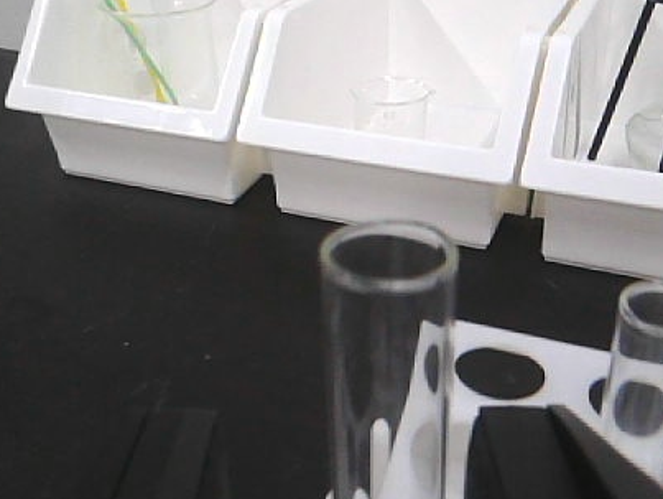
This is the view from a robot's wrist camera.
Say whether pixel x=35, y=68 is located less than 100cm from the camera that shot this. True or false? true
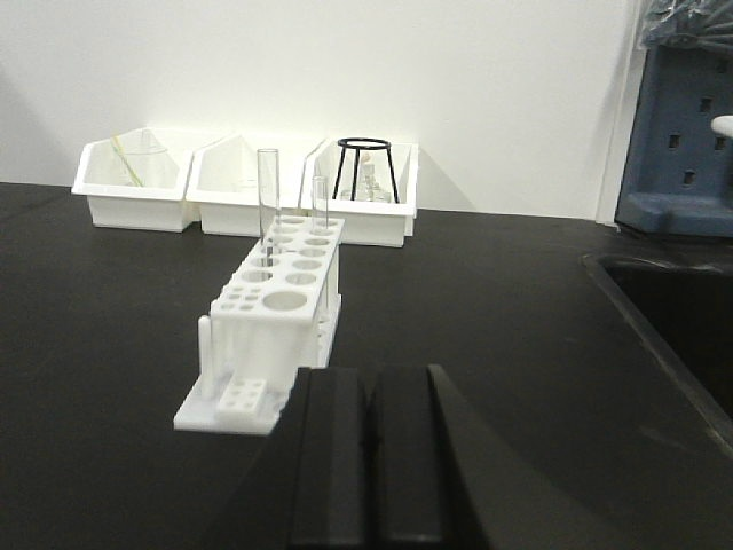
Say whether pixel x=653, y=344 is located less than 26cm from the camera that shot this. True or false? false
